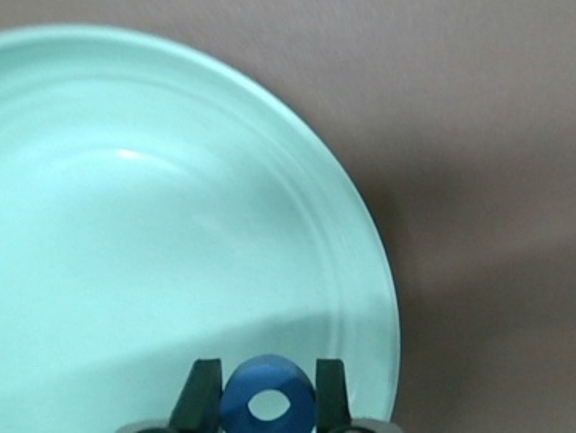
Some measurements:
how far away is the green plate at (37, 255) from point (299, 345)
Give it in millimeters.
97mm
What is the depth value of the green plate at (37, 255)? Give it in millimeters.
213mm
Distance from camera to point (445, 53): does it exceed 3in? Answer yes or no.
Yes
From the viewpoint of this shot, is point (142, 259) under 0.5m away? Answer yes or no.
Yes
